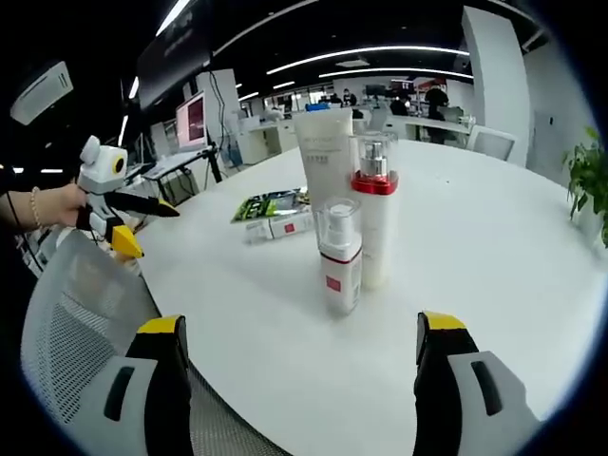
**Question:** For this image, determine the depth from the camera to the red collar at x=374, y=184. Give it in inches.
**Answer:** roughly 5.9 inches

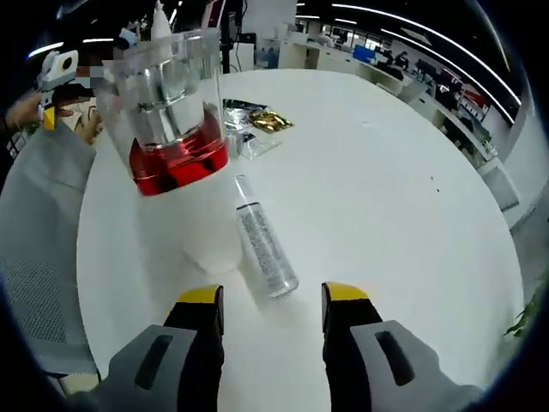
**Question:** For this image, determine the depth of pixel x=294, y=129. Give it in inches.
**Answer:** roughly 11.7 inches

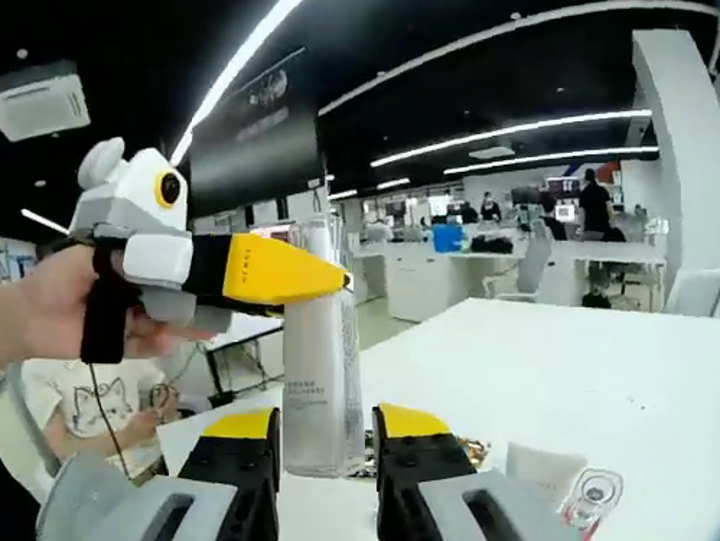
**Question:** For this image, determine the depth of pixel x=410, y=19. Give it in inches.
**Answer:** roughly 78.5 inches

